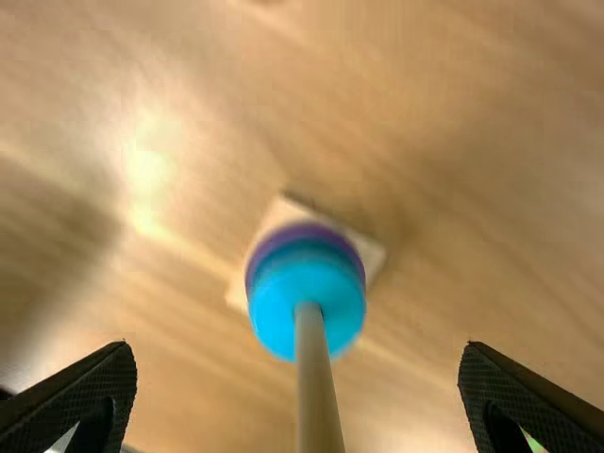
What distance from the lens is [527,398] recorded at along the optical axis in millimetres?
67

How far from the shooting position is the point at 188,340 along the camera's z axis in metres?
0.282

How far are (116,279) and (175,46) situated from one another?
169 millimetres

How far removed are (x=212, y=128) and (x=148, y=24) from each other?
7.5 cm

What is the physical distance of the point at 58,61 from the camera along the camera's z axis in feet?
0.774

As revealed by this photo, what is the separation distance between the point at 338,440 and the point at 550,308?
24.8cm

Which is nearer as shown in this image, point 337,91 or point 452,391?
point 337,91

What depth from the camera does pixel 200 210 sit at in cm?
25.9

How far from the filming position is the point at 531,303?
0.277m

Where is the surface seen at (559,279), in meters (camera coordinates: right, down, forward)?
(0.198, 0.039, 0.273)

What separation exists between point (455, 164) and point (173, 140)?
0.637ft

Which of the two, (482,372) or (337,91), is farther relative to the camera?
(337,91)

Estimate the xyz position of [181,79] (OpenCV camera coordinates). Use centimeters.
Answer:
(-7.5, -9.7, 23.9)

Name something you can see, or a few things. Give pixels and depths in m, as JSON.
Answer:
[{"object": "peg", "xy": [314, 377], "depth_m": 0.136}]

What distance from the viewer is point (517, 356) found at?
0.287 m

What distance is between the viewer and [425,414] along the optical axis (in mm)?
299

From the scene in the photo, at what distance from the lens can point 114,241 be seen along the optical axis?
0.866 feet

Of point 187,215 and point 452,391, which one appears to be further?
point 452,391
